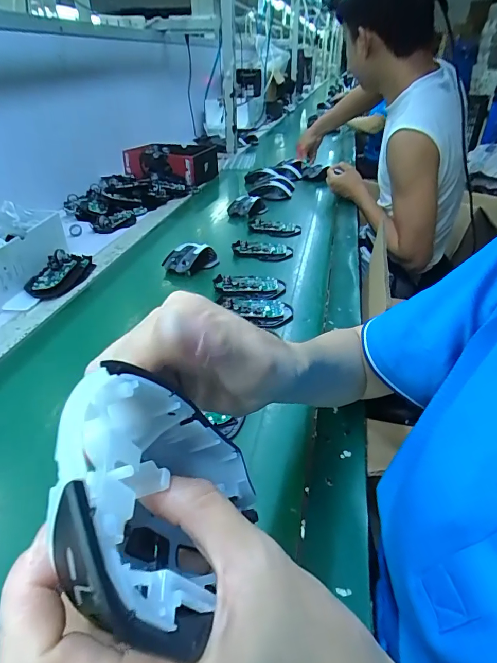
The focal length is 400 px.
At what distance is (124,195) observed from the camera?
38.97 inches

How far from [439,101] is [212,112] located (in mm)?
1219

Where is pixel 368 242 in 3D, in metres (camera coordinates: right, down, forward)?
(0.342, -0.254, 1.138)

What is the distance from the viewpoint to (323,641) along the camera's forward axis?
4.79 inches

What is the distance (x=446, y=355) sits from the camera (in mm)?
299

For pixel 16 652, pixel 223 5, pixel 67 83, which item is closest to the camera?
pixel 16 652

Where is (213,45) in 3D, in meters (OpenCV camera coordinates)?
(-0.139, -1.143, 1.588)

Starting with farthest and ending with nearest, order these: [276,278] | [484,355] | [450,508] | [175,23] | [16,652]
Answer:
[175,23] → [276,278] → [484,355] → [450,508] → [16,652]

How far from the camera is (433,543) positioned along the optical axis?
0.714 feet

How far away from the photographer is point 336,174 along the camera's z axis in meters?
1.03

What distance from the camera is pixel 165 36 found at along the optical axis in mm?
1327

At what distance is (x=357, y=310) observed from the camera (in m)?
0.60

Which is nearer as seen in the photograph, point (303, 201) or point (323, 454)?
point (323, 454)

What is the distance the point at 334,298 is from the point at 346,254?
16.9 cm

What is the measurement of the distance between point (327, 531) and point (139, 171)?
1158 mm

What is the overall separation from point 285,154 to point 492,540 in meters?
2.27

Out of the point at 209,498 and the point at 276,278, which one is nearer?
the point at 209,498

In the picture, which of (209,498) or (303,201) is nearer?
(209,498)

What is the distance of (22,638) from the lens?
0.09 m

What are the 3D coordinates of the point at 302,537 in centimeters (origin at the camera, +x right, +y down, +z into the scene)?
(4.4, 16.6, 32.2)

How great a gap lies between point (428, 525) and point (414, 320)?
15.4 centimetres

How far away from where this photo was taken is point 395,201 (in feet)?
2.88

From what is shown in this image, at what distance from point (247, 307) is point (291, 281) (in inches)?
4.97
